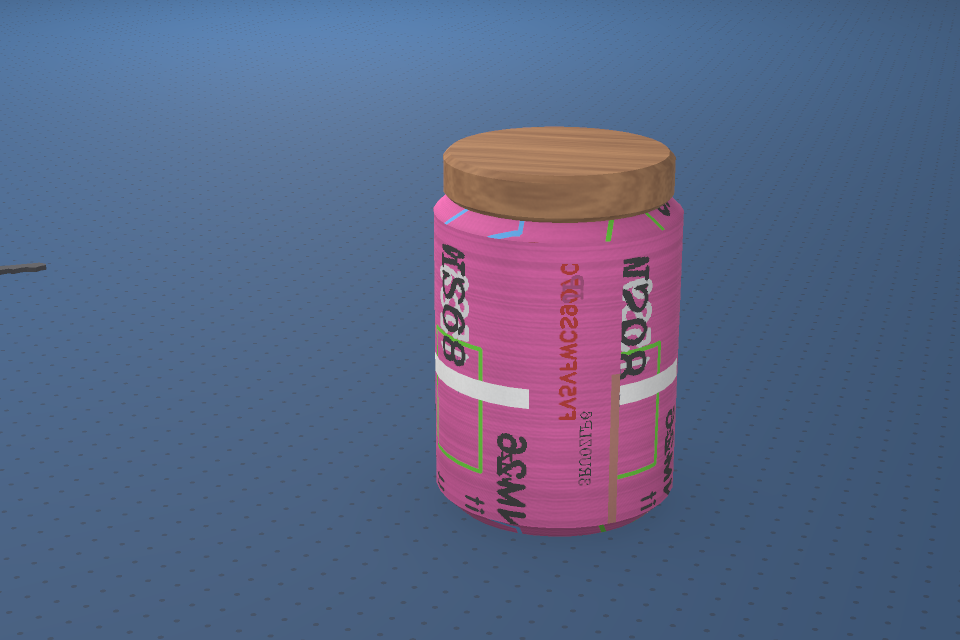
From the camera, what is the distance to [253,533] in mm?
541

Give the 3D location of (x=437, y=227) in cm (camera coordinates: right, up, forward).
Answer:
(-1.4, 3.0, 53.0)

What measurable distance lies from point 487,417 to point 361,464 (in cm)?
8.5

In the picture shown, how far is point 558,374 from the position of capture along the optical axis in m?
0.514

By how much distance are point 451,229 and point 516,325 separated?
38mm

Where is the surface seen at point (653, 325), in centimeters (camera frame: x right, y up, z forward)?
(5.6, -0.2, 52.2)

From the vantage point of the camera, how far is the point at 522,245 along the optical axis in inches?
19.79

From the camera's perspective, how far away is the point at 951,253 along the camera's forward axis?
851 mm

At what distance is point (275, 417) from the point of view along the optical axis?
638 millimetres

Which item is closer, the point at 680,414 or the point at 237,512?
the point at 237,512

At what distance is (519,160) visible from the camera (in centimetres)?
51.8

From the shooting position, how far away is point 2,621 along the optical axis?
0.486 m

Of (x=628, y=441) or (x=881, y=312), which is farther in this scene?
(x=881, y=312)

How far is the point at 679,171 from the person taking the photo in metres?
1.023

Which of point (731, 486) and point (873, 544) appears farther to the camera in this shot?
point (731, 486)

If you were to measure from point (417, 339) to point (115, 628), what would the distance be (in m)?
0.268

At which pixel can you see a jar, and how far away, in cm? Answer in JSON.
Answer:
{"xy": [557, 328], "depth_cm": 50.9}

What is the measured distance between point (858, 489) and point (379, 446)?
17.5cm
